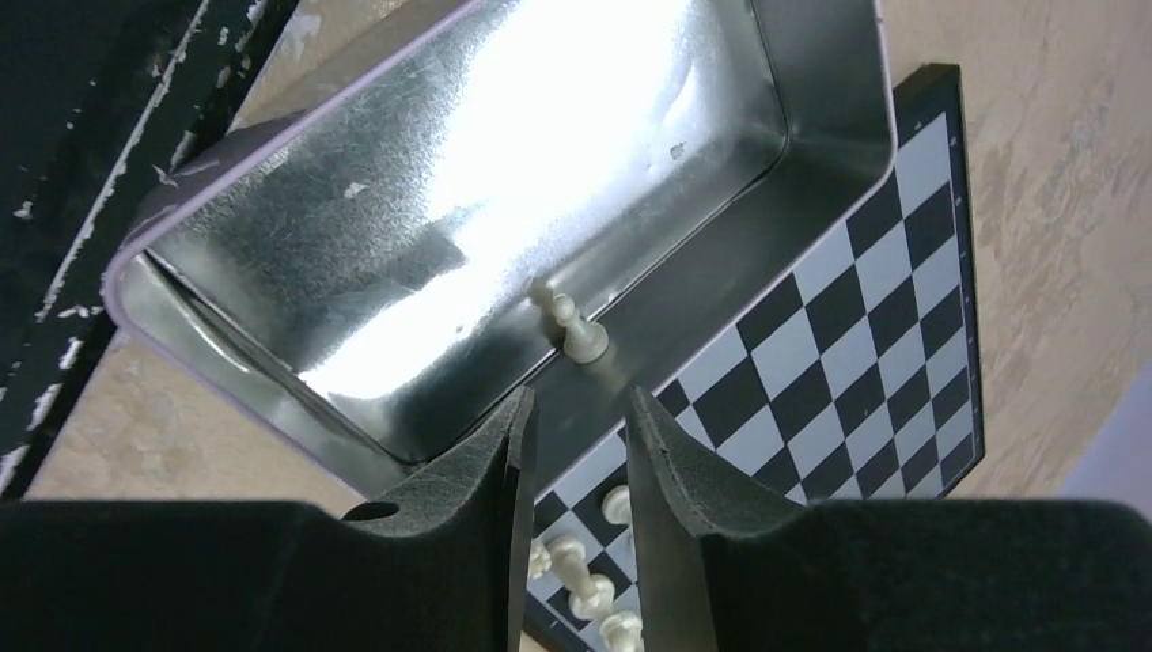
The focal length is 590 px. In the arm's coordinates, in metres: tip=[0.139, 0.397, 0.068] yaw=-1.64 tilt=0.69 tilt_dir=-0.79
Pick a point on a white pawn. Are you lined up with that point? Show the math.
White pawn: pixel (586, 336)
Where the gripper would land if lowered vertically: (499, 322)
Offset right in the image: about 0.025 m
Offset up in the image: about -0.006 m
Image right, in the arm's axes = (cos(yaw), sin(yaw)) = (cos(-1.64), sin(-1.64)) = (-0.069, -0.998)
Image up, in the arm's axes = (-sin(yaw), cos(yaw)) = (0.998, -0.069)
Move = offset right * image right + offset up * image up = 0.025 * (-0.069, -0.998) + (-0.006) * (0.998, -0.069) = (-0.008, -0.025) m
New position = tip + move = (0.139, 0.397) + (-0.008, -0.025) = (0.131, 0.372) m
Length of the move = sqrt((-0.008)^2 + (-0.025)^2) = 0.026 m
Lined up (within 0.02 m)? 0.026 >= 0.02, so no
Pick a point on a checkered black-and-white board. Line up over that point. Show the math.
Checkered black-and-white board: pixel (826, 393)
Where the gripper would land if lowered vertically: (499, 322)
Offset right in the image: about 0.156 m
Offset up in the image: about -0.061 m
Image right, in the arm's axes = (cos(yaw), sin(yaw)) = (cos(-1.64), sin(-1.64)) = (-0.069, -0.998)
Image up, in the arm's axes = (-sin(yaw), cos(yaw)) = (0.998, -0.069)
Move = offset right * image right + offset up * image up = 0.156 * (-0.069, -0.998) + (-0.061) * (0.998, -0.069) = (-0.072, -0.151) m
New position = tip + move = (0.139, 0.397) + (-0.072, -0.151) = (0.067, 0.246) m
Length of the move = sqrt((-0.072)^2 + (-0.151)^2) = 0.167 m
Lined up to begin with (within 0.02 m)? 0.167 >= 0.02, so no
